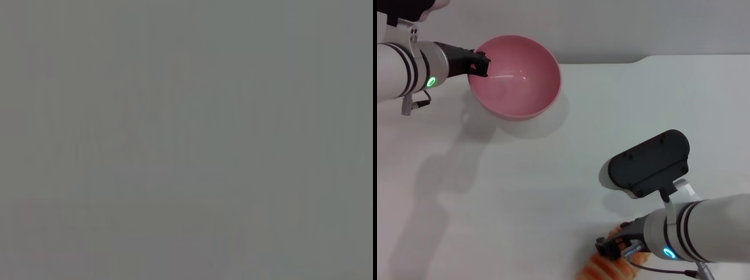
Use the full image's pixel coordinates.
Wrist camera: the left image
what is distance of the spot at <158, 56> to the camera
Give it in millimetres. Use a full sentence. Answer: The depth of the spot at <158, 56> is 290 mm.
what is distance of the grey wall @ <174, 90> to the camera
Give it in millimetres. Use a full sentence. Answer: The depth of the grey wall @ <174, 90> is 300 mm.
what is distance of the spot at <365, 227> to the camera
Give it in millimetres. Use a full sentence. Answer: The depth of the spot at <365, 227> is 376 mm.
what is distance of the spot at <126, 271> to the camera
Give it in millimetres. Use a full sentence. Answer: The depth of the spot at <126, 271> is 340 mm.
what is distance of the spot at <326, 67> to the camera
Give it in millimetres. Use a full sentence. Answer: The depth of the spot at <326, 67> is 318 mm.
